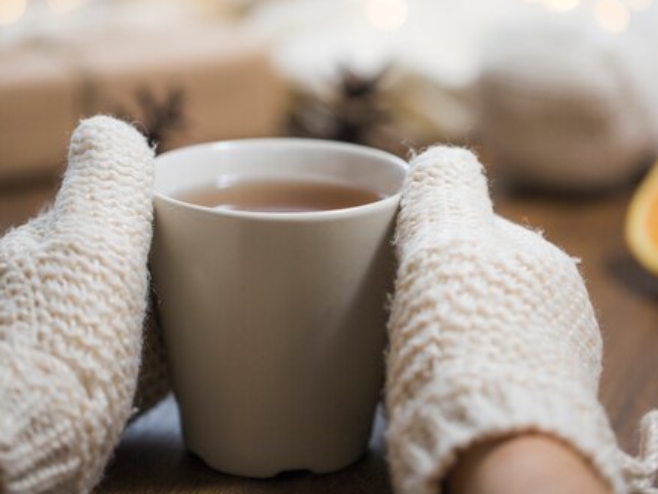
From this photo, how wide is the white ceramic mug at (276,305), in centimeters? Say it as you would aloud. Seven centimetres
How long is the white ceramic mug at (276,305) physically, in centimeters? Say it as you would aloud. Ten centimetres
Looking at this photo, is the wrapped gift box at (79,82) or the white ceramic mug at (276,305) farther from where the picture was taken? The wrapped gift box
